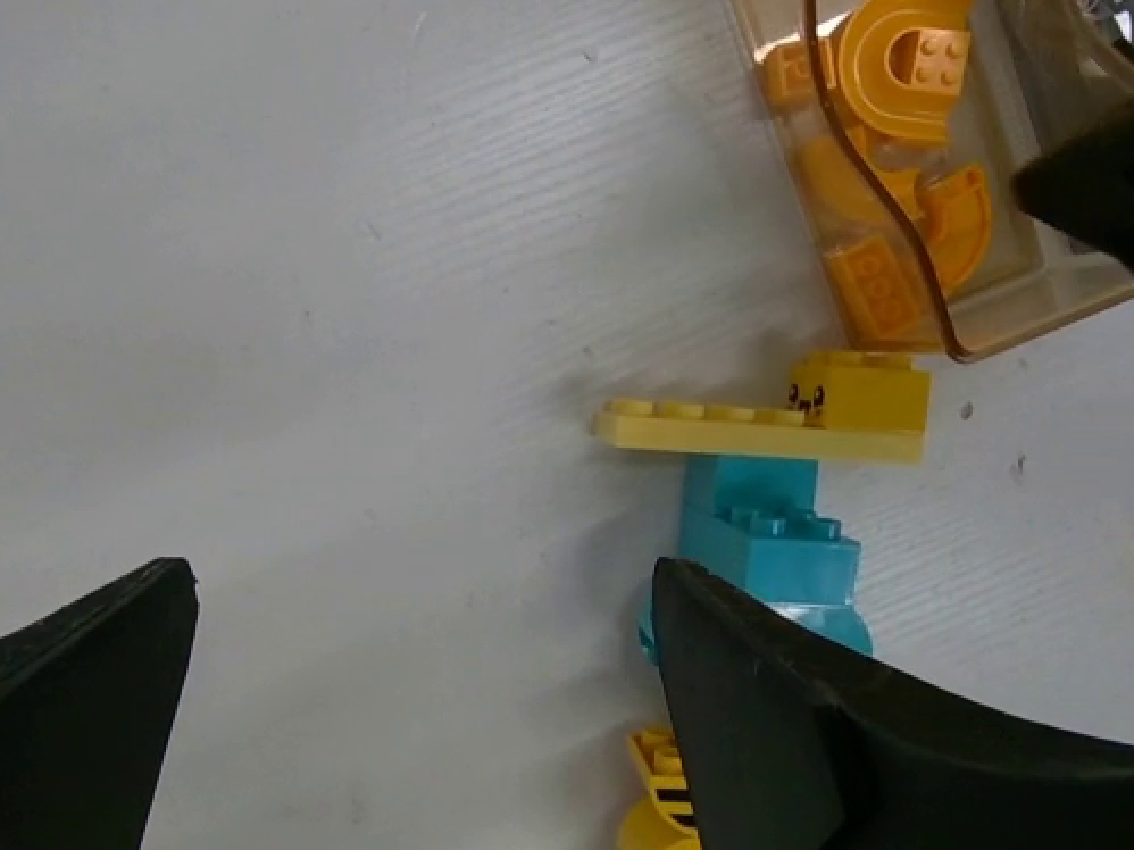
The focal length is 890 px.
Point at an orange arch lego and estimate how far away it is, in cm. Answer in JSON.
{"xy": [903, 46], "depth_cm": 27.5}
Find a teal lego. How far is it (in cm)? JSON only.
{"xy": [751, 528], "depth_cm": 24.7}
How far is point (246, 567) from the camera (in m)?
0.30
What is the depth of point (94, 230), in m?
0.28
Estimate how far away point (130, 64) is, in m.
0.28
